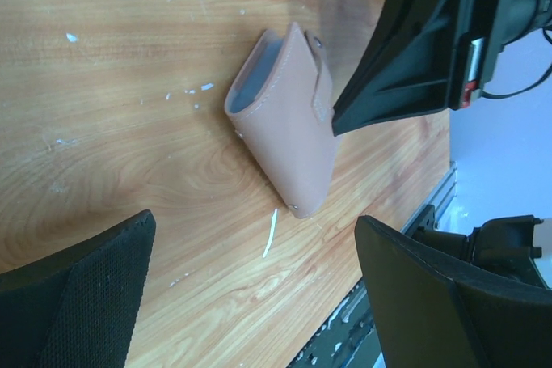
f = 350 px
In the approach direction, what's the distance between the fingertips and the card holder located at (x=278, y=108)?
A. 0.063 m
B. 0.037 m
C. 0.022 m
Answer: A
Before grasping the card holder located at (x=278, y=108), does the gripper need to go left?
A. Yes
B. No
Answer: B
